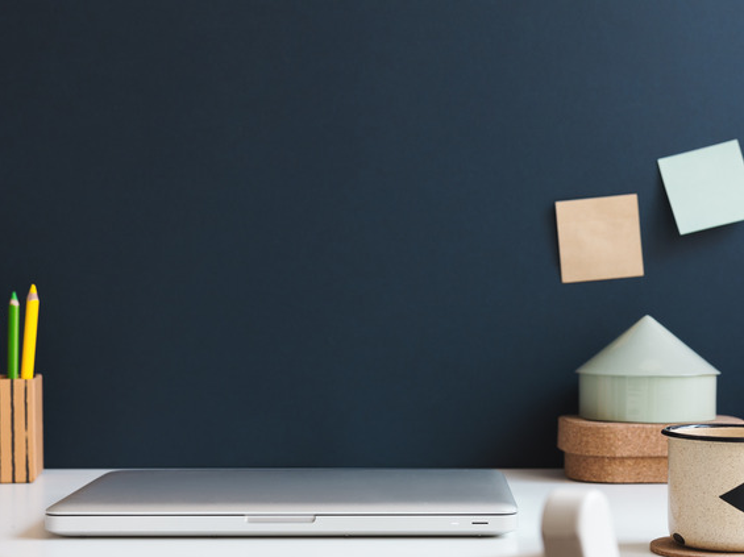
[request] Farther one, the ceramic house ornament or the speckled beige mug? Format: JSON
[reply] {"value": "ceramic house ornament"}
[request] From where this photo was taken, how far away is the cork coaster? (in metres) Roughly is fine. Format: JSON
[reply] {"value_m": 1.01}
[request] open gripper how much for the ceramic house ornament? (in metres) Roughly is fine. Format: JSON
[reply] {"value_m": 0.12}
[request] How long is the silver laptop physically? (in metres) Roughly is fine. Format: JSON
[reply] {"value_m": 0.34}
